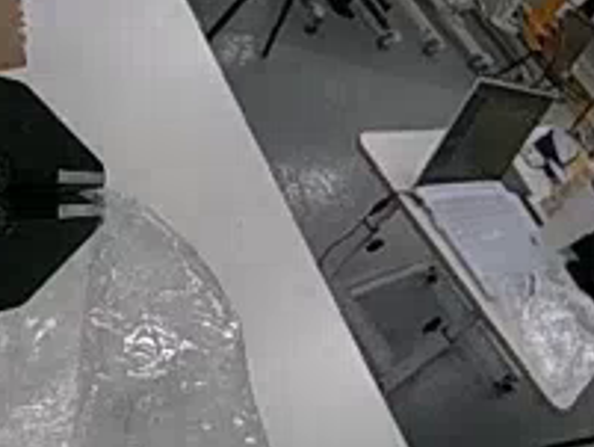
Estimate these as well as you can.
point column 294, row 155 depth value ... 2463 millimetres
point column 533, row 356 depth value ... 1060 millimetres
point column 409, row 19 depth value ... 4120 millimetres
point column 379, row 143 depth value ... 1224 millimetres
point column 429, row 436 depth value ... 1996 millimetres
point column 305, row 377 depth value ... 594 millimetres
